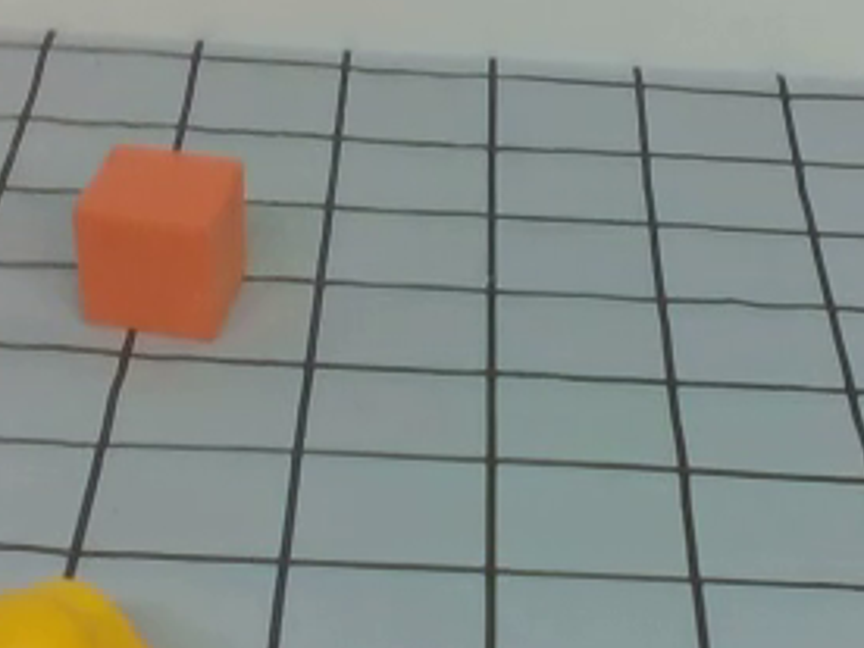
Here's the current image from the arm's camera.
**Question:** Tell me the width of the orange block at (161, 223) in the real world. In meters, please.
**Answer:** 0.045 meters

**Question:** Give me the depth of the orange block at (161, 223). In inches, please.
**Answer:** 19.4 inches

